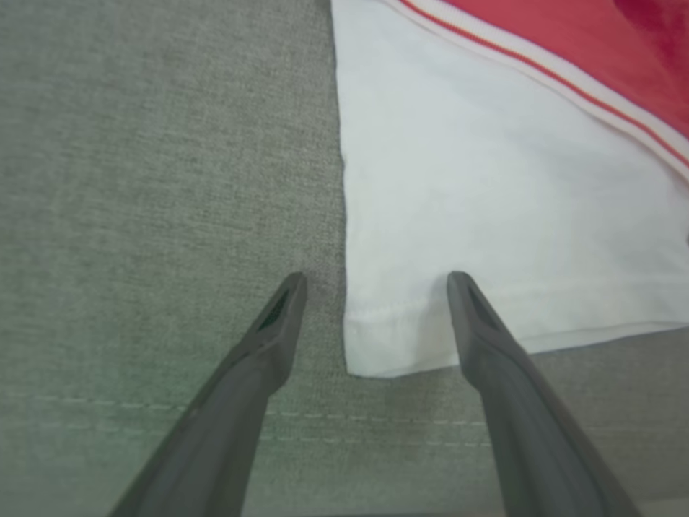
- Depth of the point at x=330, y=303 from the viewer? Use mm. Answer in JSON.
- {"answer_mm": 113}
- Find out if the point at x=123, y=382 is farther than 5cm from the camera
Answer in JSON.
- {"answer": true}
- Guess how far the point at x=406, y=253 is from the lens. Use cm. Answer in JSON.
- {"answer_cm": 11.1}
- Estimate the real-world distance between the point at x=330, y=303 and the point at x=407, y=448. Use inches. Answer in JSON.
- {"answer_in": 2.3}
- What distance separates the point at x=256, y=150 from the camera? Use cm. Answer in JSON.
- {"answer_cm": 11.2}
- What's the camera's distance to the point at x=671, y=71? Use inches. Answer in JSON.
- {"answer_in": 5.4}
